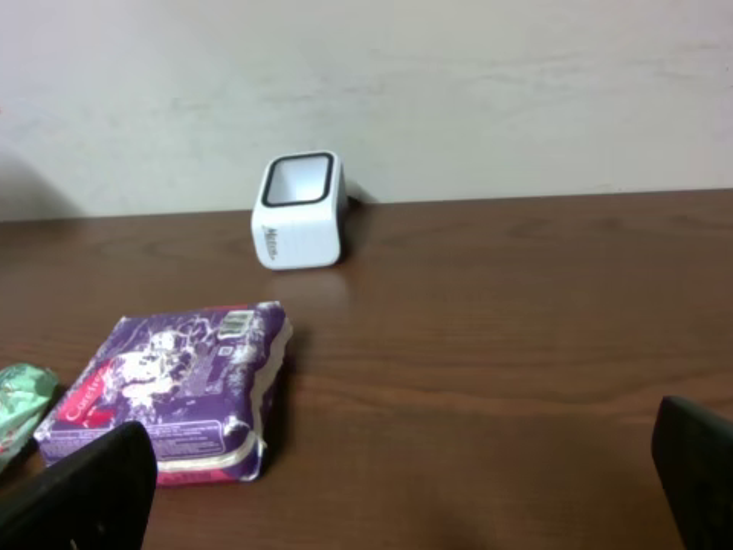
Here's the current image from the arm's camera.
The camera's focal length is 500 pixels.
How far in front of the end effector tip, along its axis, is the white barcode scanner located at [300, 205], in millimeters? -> 405mm
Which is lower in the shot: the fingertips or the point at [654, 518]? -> The point at [654, 518]
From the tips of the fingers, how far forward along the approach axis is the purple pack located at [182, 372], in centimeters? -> 17.5cm
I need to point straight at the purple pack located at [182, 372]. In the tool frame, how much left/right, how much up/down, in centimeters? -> Left: 12.7cm, down: 10.8cm
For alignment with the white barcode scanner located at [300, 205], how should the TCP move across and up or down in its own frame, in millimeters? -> Left: 92mm, down: 73mm
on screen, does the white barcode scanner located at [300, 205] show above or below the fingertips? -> Above
